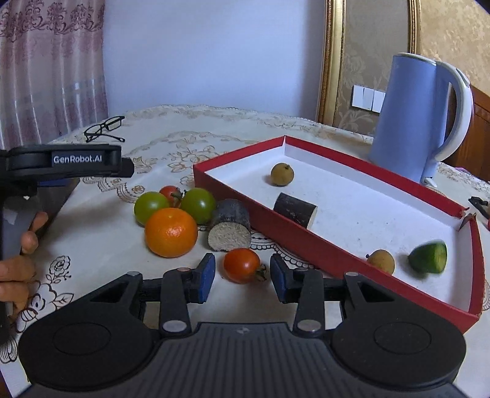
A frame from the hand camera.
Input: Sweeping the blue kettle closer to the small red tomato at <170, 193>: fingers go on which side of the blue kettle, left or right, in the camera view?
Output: right
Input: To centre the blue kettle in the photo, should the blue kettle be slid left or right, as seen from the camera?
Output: left
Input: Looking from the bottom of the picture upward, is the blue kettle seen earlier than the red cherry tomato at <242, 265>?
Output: no
